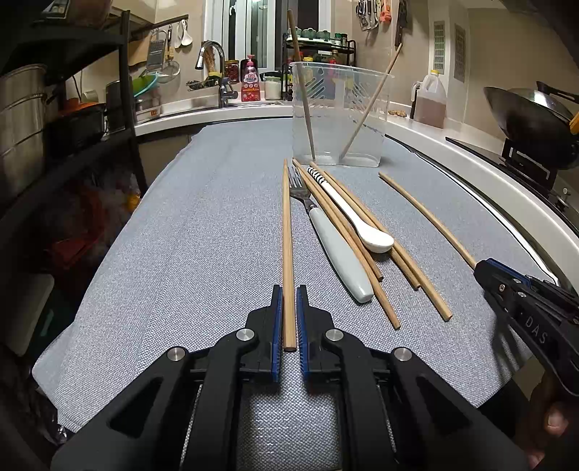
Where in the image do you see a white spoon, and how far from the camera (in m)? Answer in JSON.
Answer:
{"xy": [362, 225], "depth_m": 0.183}

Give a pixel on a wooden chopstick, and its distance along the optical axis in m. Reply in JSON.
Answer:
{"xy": [287, 246], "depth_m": 0.164}

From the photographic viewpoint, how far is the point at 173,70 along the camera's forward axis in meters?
0.89

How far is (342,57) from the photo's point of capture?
3.130 ft

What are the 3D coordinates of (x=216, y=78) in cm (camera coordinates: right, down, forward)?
(-36.4, -78.0, 86.3)

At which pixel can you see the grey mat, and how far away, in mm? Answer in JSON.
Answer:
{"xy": [203, 246], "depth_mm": 168}

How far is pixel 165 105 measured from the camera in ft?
3.32

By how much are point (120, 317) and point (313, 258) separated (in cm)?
14.3

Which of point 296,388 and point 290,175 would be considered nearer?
point 296,388

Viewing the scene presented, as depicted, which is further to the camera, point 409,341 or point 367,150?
point 367,150

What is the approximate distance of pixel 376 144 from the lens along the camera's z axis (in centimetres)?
31.4

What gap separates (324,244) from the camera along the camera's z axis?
0.545 ft

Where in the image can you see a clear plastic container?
[340,116]

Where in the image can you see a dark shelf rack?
(126, 78)

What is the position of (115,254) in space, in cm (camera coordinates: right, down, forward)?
(-15.6, 1.7, 15.4)

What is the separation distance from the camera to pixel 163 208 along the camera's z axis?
0.707 feet

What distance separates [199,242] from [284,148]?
0.915ft

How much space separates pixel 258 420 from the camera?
7.2cm

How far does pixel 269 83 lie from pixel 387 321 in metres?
1.27

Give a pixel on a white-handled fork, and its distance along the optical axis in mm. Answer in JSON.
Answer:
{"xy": [336, 249], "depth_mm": 155}

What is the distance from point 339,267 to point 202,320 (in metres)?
0.09

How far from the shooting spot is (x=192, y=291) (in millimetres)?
131

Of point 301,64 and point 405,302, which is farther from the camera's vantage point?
point 301,64
